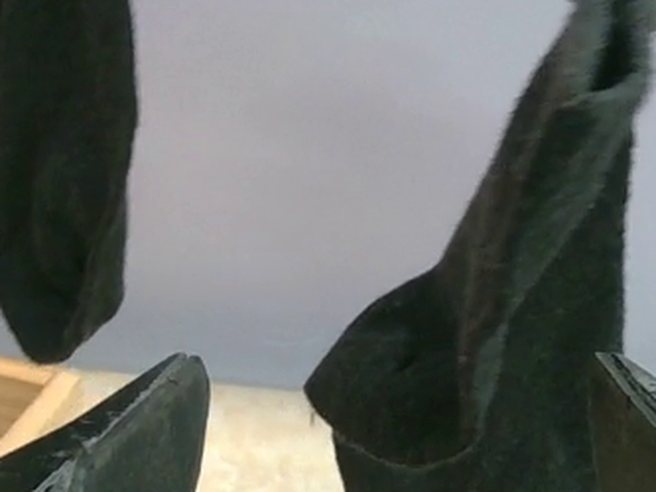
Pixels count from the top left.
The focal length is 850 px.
1. From the camera, how far is the spot at (x=471, y=300)?
About 0.146 meters.
2. In this image, which is closer: the spot at (x=239, y=52) or the spot at (x=408, y=319)?
The spot at (x=408, y=319) is nearer.
3. Tell me which of the spot at (x=223, y=115) and the spot at (x=132, y=95) is more distant from the lens.
The spot at (x=223, y=115) is further away.
4. The spot at (x=154, y=24) is how far from the camera?
Its depth is about 0.569 meters.
5. If I'm looking through this camera, how far away is the spot at (x=146, y=345)?
It's about 0.669 meters away.
